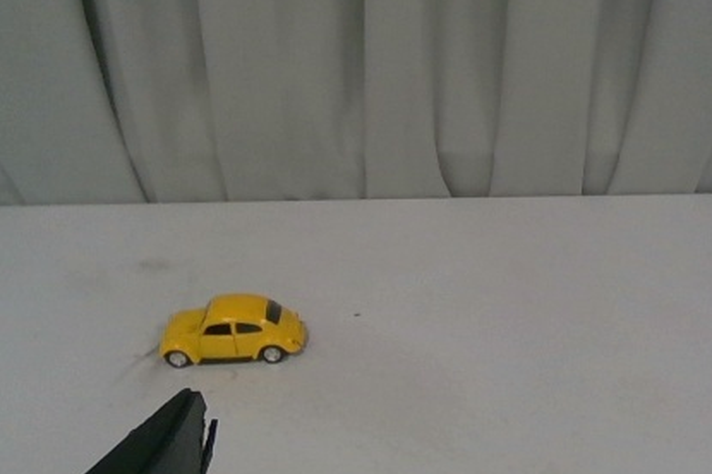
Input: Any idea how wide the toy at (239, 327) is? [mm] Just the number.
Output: 46
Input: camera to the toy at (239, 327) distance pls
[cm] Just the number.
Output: 46.4
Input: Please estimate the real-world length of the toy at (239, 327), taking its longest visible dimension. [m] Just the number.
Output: 0.099
